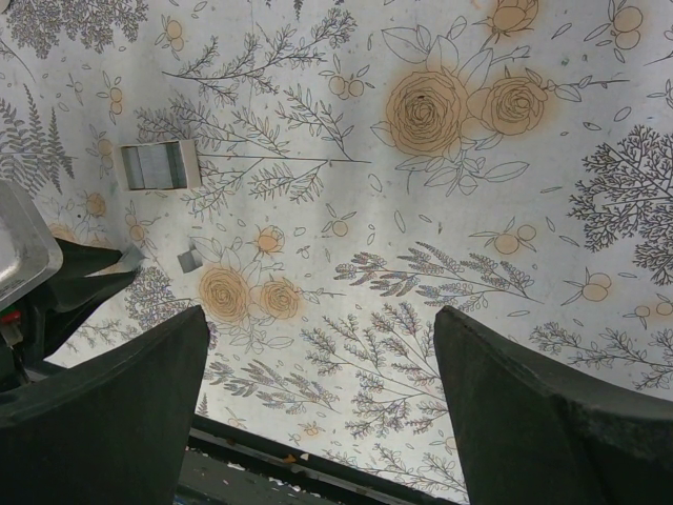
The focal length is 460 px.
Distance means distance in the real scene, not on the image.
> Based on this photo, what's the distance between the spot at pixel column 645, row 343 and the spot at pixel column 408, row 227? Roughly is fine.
Close to 13 cm.
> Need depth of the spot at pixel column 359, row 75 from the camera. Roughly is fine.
Approximately 23 cm.
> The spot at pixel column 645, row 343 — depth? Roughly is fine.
The spot at pixel column 645, row 343 sits about 23 cm away.
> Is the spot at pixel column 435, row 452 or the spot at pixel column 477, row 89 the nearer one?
The spot at pixel column 477, row 89 sits closer.
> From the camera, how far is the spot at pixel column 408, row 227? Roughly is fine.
Depth: 25 cm.
